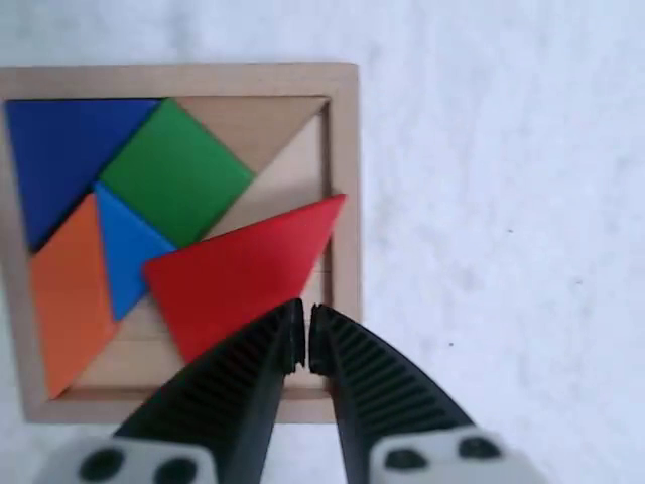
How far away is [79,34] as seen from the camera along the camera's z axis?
141 millimetres

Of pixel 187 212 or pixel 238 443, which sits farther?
pixel 187 212

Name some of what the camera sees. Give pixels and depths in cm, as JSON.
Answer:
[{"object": "wooden tray", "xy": [343, 132], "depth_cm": 14.9}, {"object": "red triangle", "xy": [243, 277], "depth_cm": 15.4}]

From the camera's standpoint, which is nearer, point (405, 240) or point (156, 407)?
point (156, 407)

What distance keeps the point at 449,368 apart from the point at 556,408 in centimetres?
4.4

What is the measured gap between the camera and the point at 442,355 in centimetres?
16.8

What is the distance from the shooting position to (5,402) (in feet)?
0.55

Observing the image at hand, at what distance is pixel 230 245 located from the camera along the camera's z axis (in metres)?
0.15

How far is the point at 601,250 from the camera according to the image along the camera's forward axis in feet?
0.53

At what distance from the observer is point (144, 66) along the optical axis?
0.14 metres

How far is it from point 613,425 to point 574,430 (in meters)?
0.01

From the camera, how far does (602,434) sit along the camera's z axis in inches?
6.88

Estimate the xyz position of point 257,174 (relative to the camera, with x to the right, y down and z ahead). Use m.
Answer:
(-0.025, -0.022, 0.151)

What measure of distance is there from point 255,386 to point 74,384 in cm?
10.8

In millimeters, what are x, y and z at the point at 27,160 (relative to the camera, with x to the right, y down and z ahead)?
(-98, -26, 146)

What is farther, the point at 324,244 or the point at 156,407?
the point at 324,244

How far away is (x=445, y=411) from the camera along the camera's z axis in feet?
0.28

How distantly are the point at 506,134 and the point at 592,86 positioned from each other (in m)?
0.03
